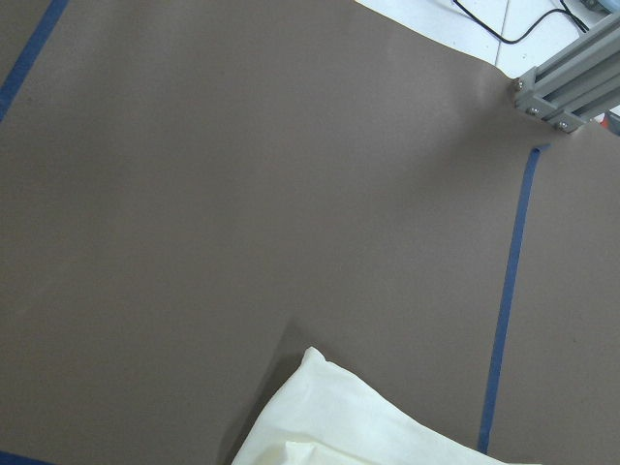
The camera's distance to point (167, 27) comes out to 33.4cm.
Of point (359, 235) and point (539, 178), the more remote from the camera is point (539, 178).
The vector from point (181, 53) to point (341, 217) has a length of 17.0cm.
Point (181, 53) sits 33.3cm from the camera.
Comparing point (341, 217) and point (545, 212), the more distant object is point (545, 212).
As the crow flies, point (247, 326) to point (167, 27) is 22.7cm.
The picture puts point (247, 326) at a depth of 30.9cm.
